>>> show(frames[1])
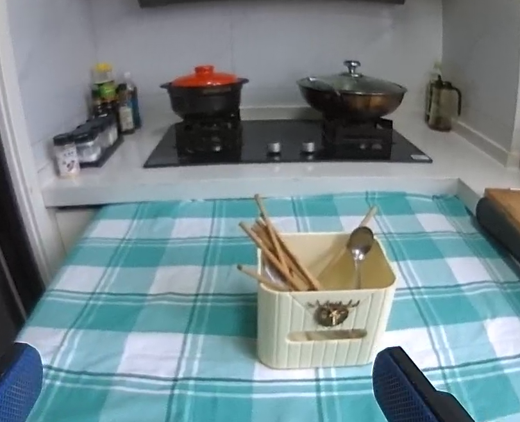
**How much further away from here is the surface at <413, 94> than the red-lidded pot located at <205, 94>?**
343 mm

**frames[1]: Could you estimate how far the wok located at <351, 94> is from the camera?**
971 mm

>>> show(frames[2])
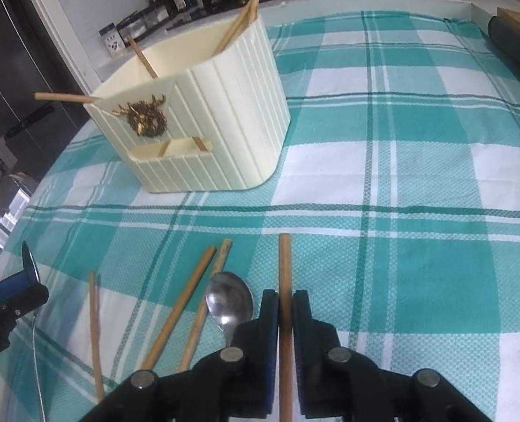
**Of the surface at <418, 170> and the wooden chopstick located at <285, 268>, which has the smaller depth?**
the wooden chopstick located at <285, 268>

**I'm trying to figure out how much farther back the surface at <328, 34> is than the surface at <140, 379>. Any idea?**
396 mm

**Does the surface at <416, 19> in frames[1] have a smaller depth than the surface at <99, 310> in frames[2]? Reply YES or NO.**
NO

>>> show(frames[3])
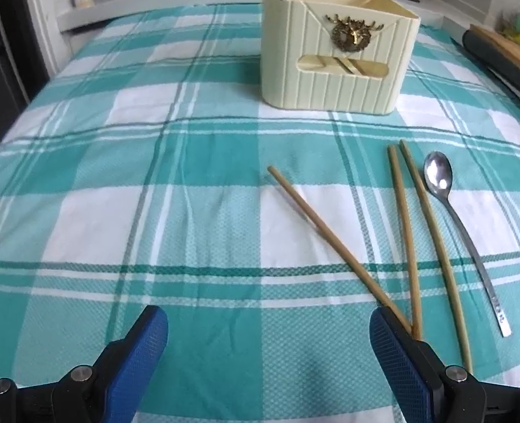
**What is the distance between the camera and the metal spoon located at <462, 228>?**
228 mm

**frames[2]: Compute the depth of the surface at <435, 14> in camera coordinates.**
409 mm

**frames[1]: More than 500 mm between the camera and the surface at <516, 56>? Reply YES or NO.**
YES

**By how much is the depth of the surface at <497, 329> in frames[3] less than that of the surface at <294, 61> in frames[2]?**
240 mm

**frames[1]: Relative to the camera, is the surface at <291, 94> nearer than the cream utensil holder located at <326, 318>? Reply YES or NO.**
NO

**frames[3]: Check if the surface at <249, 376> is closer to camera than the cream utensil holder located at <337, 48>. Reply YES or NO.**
YES

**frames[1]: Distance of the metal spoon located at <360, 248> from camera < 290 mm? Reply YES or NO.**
NO

